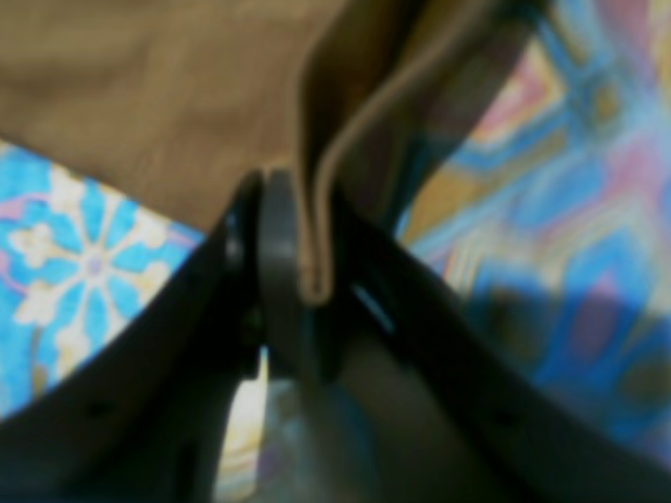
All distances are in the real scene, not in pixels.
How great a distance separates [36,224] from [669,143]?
15.6 cm

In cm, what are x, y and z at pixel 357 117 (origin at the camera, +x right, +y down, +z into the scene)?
(0.4, -2.8, 10.0)

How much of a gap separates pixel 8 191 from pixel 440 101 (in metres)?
0.121

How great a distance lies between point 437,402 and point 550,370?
2.20 inches

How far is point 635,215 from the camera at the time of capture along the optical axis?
10.3 cm

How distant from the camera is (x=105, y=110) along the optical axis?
11.8cm

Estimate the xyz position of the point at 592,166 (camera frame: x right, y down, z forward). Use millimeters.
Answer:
(53, -18, 104)

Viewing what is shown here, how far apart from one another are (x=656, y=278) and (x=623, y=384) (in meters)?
0.023

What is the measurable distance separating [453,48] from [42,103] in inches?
4.01

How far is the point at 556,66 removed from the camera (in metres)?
0.104

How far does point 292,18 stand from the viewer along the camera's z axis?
10.9cm

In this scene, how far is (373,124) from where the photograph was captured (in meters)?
0.100

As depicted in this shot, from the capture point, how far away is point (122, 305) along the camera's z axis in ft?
0.424

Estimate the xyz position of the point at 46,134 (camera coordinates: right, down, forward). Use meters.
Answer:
(-0.075, -0.031, 0.120)

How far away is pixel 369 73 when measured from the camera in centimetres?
10.1

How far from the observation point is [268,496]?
12.6 cm

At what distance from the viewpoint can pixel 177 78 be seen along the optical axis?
0.115m

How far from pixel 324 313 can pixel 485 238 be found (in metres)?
0.041
